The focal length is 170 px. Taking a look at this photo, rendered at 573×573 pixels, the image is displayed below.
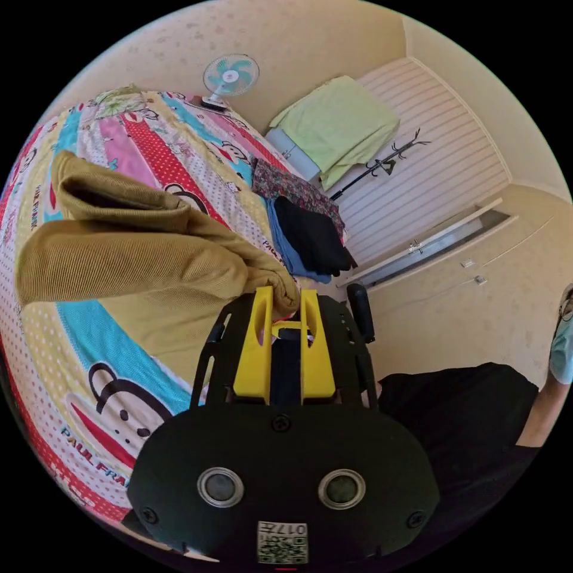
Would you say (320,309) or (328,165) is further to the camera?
(328,165)

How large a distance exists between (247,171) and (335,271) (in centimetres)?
47.2

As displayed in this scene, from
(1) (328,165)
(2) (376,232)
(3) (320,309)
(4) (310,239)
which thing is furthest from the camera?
(2) (376,232)

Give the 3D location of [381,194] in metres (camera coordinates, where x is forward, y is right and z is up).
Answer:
(1.502, 1.027, 1.085)

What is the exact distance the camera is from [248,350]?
0.251ft

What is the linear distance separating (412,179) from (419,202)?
257mm

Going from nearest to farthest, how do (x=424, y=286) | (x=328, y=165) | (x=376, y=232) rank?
(x=424, y=286) → (x=328, y=165) → (x=376, y=232)

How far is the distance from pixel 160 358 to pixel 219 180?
1.535 feet

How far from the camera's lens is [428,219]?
1399mm

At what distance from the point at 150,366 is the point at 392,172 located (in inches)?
85.39

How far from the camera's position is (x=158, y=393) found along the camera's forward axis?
15.8 cm

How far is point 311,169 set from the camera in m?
1.34

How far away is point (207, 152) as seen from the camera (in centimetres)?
40.4

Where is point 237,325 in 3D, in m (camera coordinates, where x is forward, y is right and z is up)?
(0.089, -0.028, -0.018)

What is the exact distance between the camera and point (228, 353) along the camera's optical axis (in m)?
0.07

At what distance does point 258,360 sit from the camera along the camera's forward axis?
2.86 inches

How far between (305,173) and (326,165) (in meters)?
0.21

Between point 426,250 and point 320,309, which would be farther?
point 426,250

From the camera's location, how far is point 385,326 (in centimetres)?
101.1

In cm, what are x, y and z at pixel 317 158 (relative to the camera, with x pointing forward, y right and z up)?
(126.5, 27.5, 125.4)

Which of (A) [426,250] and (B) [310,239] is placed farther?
(A) [426,250]

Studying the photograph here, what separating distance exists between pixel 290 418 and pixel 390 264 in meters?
1.71

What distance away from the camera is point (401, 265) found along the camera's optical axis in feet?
4.47
